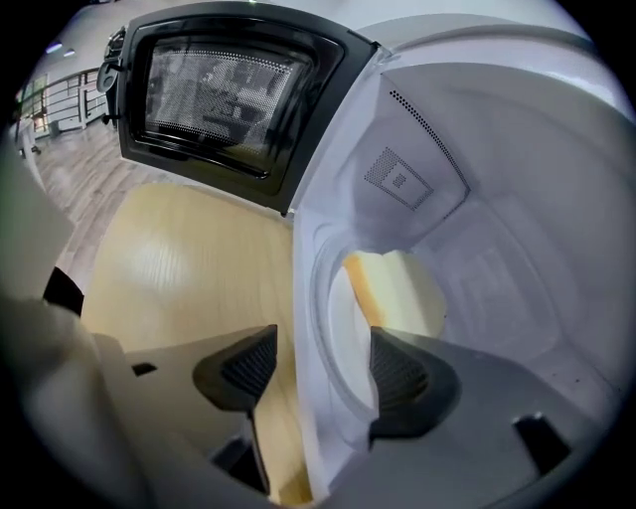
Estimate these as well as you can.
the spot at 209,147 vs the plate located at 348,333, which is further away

The spot at 209,147.

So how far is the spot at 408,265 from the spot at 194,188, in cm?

32.4 cm.

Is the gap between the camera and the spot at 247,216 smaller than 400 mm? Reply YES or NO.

YES.

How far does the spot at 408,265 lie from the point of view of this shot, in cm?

15.7 cm.

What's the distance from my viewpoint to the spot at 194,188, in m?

0.185 m.

